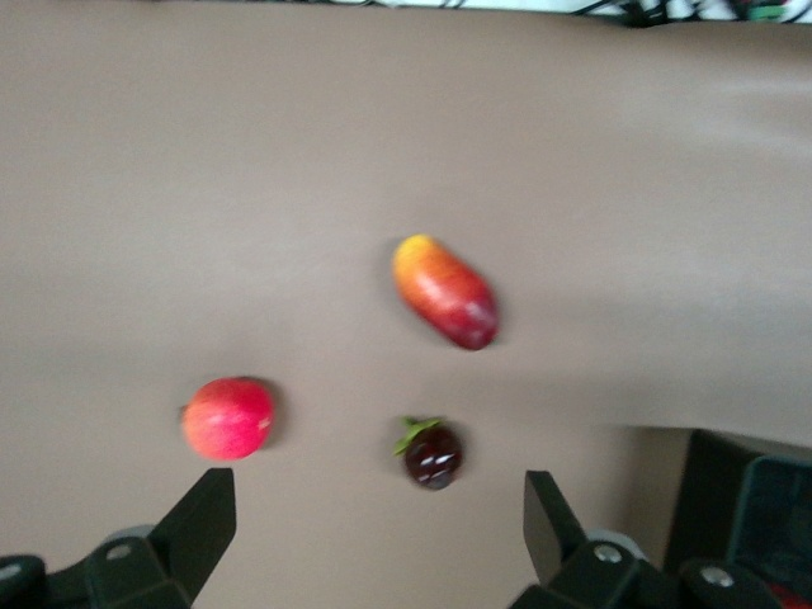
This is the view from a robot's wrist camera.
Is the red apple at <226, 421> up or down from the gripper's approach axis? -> Down
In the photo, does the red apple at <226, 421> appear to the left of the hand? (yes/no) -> Yes
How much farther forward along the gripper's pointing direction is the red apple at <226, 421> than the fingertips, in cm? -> 26.8 centimetres
